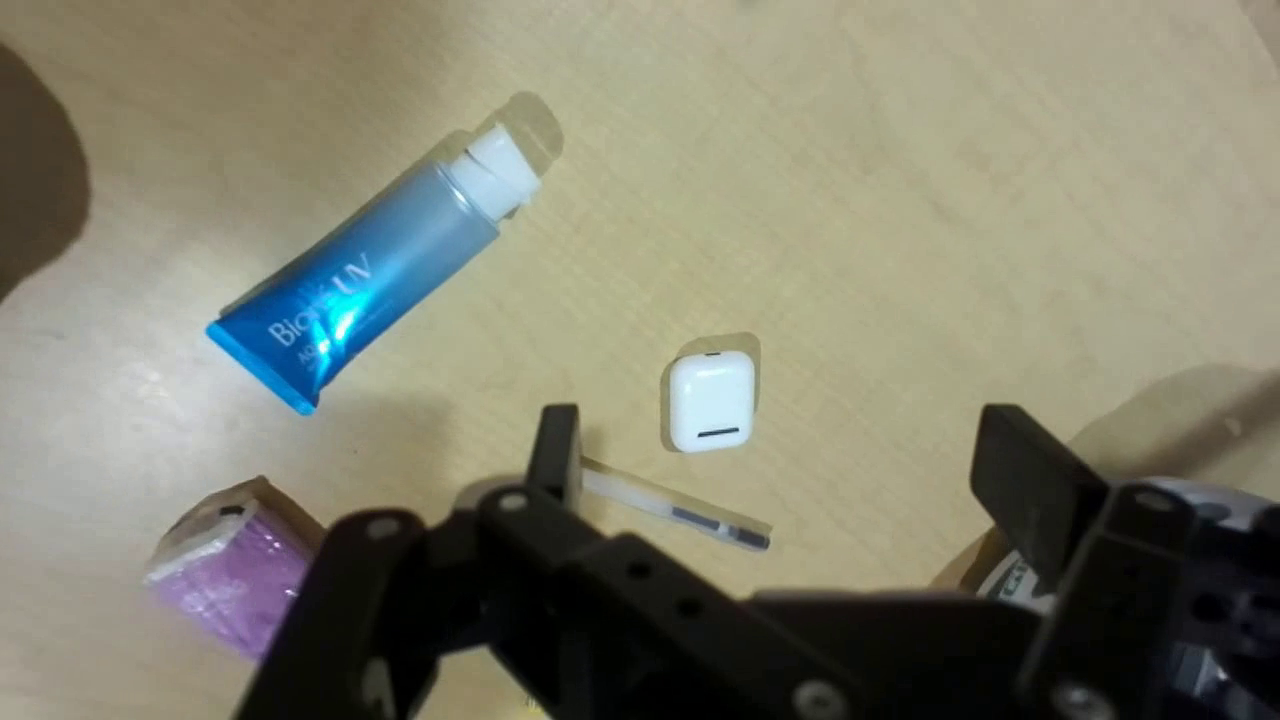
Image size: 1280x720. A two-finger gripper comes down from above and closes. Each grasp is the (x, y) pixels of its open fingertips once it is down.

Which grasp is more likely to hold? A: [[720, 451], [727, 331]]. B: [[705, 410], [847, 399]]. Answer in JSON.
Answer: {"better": "A", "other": "finger_hits_object"}

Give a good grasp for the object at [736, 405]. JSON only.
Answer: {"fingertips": [[647, 402], [764, 390]]}

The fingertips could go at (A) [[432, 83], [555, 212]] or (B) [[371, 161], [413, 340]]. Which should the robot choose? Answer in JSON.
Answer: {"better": "B", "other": "off_balance"}

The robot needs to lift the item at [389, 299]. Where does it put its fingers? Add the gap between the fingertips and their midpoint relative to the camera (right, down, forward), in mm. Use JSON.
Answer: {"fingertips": [[326, 203], [444, 309]], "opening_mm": 64, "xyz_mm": [-109, -45, 313]}

